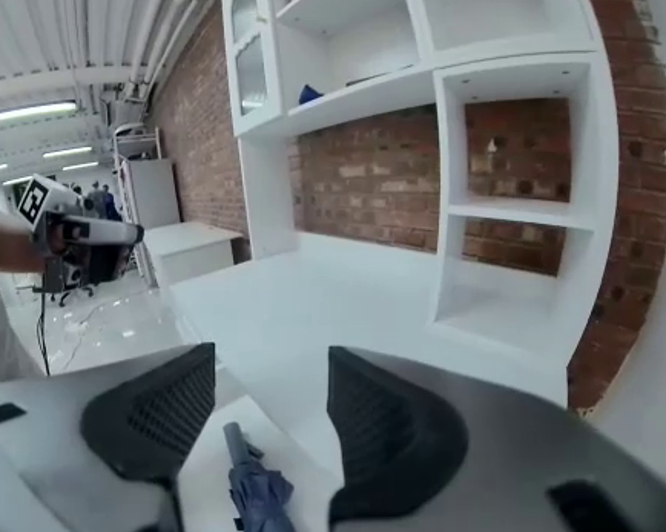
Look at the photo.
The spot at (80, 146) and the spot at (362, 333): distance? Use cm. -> Best guess: 546.5 cm.
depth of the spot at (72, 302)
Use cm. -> I'd estimate 160.6 cm.
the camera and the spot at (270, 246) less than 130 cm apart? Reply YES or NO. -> YES
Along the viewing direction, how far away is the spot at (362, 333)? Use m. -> The spot at (362, 333) sits about 0.516 m away.
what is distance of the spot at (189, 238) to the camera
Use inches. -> Close to 55.7 in.
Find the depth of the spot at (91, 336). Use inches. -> About 50.3 in.
